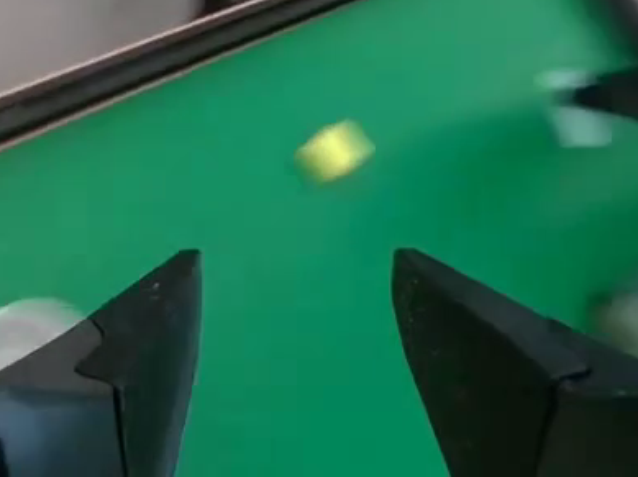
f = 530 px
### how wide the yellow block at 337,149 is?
36 millimetres.

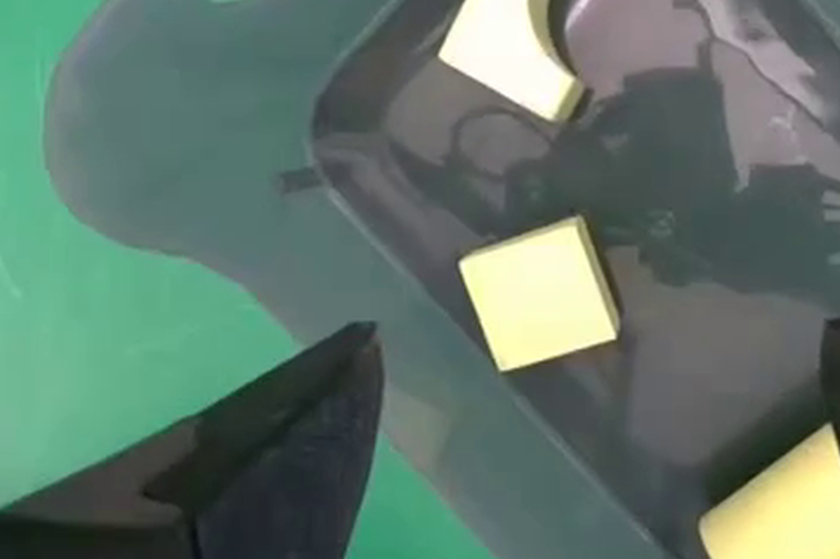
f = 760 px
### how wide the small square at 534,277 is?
32 millimetres.

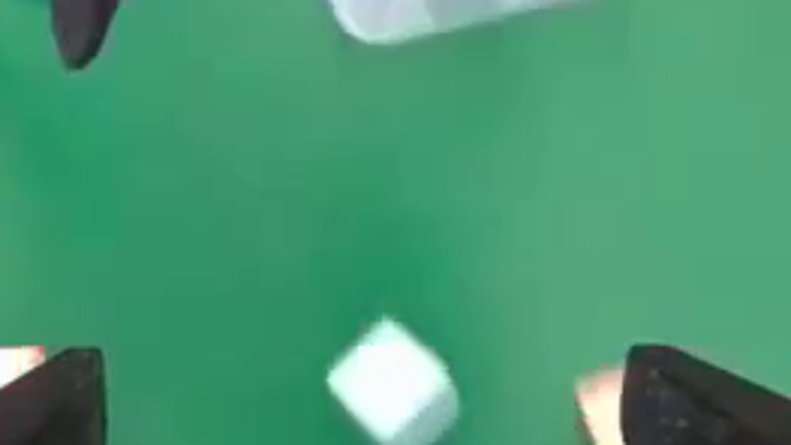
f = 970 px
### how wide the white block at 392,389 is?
39 millimetres.

